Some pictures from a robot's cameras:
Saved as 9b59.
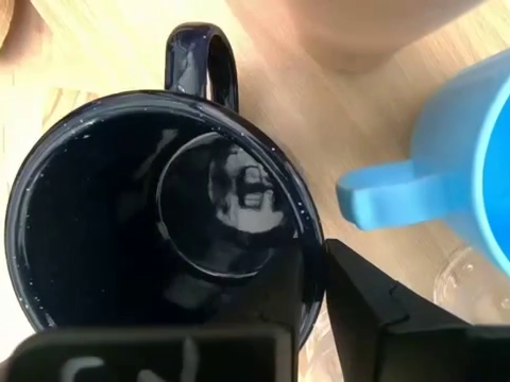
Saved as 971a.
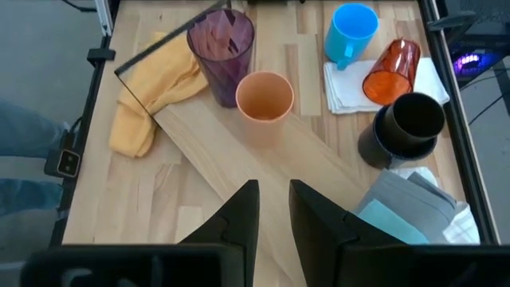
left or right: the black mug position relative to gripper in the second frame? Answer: right
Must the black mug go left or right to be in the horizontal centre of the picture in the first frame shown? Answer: right
